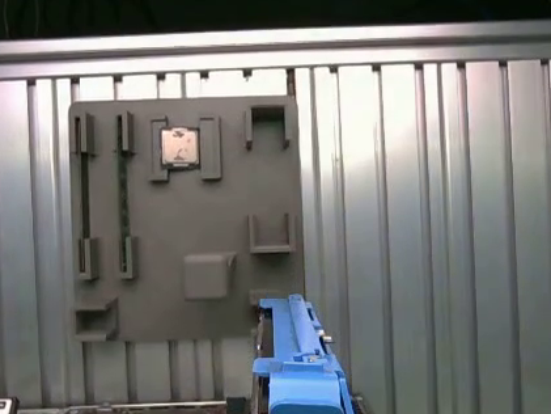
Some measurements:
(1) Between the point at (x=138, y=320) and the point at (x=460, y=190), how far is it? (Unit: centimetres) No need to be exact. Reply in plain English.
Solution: That's roughly 32 cm.
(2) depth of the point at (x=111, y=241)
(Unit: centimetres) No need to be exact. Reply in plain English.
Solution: 46 cm or so.
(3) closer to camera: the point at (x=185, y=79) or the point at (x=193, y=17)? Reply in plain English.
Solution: the point at (x=185, y=79)
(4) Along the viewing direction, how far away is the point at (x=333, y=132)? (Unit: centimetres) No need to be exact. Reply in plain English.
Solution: Depth: 48 cm.
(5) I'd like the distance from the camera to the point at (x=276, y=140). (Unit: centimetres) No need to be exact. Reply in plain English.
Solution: I'd say 47 cm.
